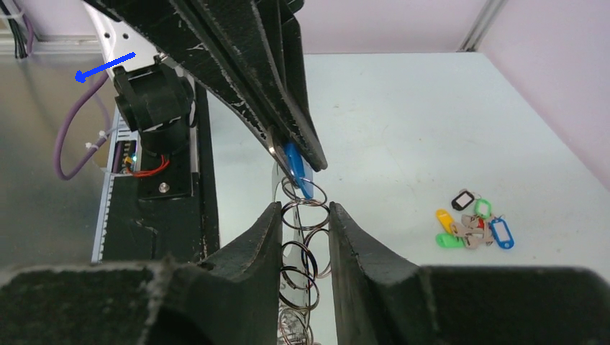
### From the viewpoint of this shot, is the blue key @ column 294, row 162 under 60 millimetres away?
no

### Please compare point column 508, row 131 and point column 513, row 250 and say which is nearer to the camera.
point column 513, row 250

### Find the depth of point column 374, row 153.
about 547 millimetres

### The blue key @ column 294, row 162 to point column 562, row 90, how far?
about 757 millimetres

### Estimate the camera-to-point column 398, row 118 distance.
about 609 millimetres

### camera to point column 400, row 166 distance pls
about 537 millimetres

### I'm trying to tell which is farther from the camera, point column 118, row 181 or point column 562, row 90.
point column 562, row 90

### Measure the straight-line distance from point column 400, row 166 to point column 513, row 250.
about 213 millimetres

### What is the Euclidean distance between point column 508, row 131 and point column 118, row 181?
about 721 millimetres

